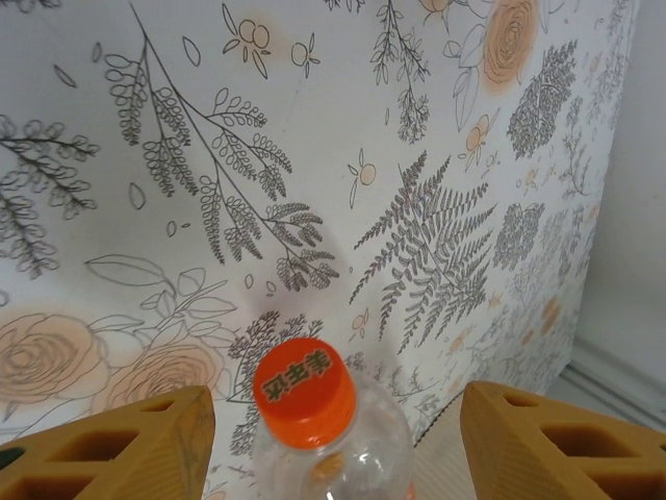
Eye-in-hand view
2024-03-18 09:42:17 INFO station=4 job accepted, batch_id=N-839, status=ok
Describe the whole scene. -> A clear bottle with an orange-red cap sits between two yellow-brown gripper fingers at the bottom of the view. Behind it is a white surface printed with dark line drawings of leaves and ferns, along with peach-coloured flowers. A plain pale area runs along the right side.
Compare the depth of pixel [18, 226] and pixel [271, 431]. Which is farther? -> Pixel [271, 431].
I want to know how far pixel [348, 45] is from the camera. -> Approximately 12.2 cm.
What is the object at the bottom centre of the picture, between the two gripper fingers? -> It is a clear bottle with an orange-red cap.
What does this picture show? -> It shows a capped clear bottle between two gripper fingers, in front of a white surface with a floral and leaf pattern.
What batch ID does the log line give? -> The batch ID is N-839.
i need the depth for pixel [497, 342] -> Approximately 35.1 cm.
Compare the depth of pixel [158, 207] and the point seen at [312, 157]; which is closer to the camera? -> Pixel [158, 207].
